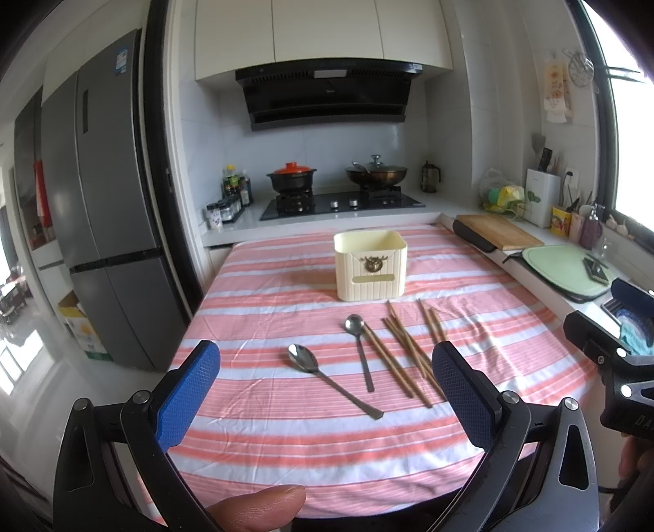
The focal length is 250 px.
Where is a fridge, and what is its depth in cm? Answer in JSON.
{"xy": [128, 292], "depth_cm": 97.5}
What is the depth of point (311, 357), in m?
0.42
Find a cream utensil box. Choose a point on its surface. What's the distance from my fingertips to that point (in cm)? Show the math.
Where the fingertips would meet: pixel (324, 336), depth ≈ 13.1 cm
Cream utensil box: pixel (371, 259), depth ≈ 52.5 cm
Forward = object depth − fingertip depth = 52.5 − 13.1 = 39.4 cm
Right of the fingertips ≈ 9.8 cm
Down from the fingertips ≈ -5.8 cm
Total distance = √(forward² + right² + down²) = √(39.4² + 9.8² + (-5.8)²) = 41.0 cm
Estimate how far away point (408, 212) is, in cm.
100.0
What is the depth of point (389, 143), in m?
1.36
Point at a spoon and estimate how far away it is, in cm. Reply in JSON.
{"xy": [301, 355], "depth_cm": 42.0}
